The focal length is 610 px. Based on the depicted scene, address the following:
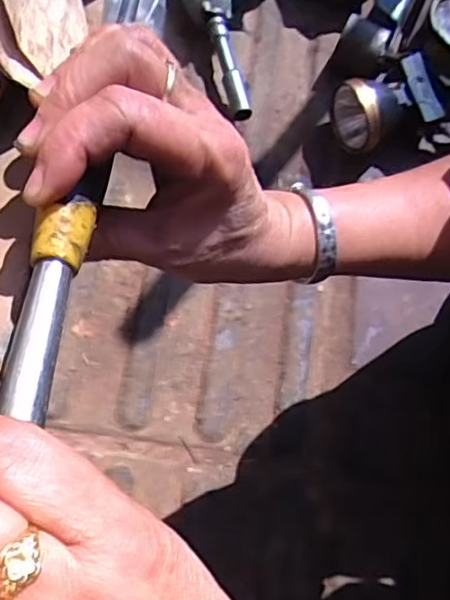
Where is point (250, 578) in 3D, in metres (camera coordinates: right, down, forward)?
(0.022, 0.245, 0.531)

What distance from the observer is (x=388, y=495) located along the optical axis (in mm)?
565

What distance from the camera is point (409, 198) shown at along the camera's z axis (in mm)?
343

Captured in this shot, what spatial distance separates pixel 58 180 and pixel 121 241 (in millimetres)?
46

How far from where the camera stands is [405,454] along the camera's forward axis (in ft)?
1.92

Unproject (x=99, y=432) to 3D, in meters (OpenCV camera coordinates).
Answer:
(-0.117, 0.123, 0.571)

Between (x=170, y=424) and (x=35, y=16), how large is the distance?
0.40 m

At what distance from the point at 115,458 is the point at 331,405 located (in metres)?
0.21

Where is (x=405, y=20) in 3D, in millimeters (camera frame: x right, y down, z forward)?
(222, -343, 759)

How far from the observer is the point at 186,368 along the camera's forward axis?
0.60 m

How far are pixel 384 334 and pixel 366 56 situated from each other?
340 mm

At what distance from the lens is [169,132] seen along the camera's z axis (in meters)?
0.23

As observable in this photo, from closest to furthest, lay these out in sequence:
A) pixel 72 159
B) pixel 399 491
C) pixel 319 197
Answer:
pixel 72 159
pixel 319 197
pixel 399 491

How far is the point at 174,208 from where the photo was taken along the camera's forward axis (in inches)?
9.95

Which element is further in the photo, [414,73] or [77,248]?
[414,73]

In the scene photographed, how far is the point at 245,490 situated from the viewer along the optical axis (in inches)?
22.01

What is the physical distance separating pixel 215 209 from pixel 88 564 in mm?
148

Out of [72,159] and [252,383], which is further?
[252,383]

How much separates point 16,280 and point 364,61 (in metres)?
0.62

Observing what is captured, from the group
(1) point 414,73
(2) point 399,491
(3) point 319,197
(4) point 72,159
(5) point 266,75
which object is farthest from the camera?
(5) point 266,75

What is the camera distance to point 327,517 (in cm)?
55.6

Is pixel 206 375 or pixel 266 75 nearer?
pixel 206 375

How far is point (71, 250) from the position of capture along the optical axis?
0.711 feet
